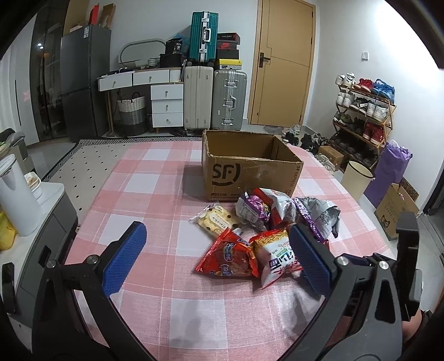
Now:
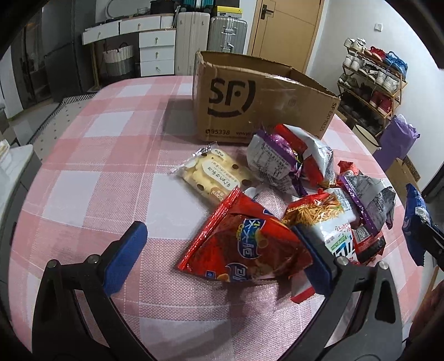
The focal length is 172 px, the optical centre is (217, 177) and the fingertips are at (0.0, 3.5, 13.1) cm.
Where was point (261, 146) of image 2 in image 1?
[242, 204]
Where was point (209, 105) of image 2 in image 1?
[213, 179]
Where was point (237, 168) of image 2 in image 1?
[230, 217]
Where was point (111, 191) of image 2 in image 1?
[151, 230]
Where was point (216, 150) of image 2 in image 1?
[217, 206]
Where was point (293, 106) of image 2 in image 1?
[266, 174]
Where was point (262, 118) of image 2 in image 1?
[246, 184]
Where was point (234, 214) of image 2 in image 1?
[224, 241]
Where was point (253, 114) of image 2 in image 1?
[240, 183]
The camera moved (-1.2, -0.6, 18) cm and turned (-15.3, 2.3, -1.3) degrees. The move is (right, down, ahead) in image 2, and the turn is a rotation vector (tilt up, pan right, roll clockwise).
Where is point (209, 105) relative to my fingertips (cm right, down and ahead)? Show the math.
In image 1: (213, 179)
Lens distortion: too large to triangulate
Estimated depth ≈ 21.1 cm
Right of the camera ≈ -1.0 cm
Down from the camera ≈ -9.5 cm
From the fingertips = (right, down, depth) − fingertips = (-1.0, -9.5, 21.1) − (0.0, 3.5, 13.1) = (-1.0, -13.0, 8.0) cm
If I closed now, would that point be between the fingertips? no
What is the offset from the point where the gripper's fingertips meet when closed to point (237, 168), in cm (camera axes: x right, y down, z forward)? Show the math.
In image 1: (230, 217)
Lens distortion: small
Without the rotation = (230, 217) rotated by (15.3, -2.3, 1.3) degrees = (222, 171)
Parallax in x = 222 − 237 = -15 px
Pixels from centre = 222 − 217 = 5 px
Depth = (focal length × move right − pixels from centre × move ahead) ÷ parallax = (172 × (-1.2) − 5 × 18) ÷ (-15) = (-206.4 − 90) ÷ (-15) = -296.4 ÷ (-15) = 19.8 cm
Right of the camera = (x − centre x) × depth ÷ focal length = (237 − 217) × 19.8 ÷ 172 = 2.3 cm
Down from the camera = (y − centre y) × depth ÷ focal length = (168 − 177) × 19.8 ÷ 172 = -1.0 cm
From the fingertips = (right, down, depth) − fingertips = (2.3, -1.0, 19.8) − (0.0, 3.5, 13.1) = (2.3, -4.5, 6.7) cm
If I closed now, would that point be between the fingertips? no
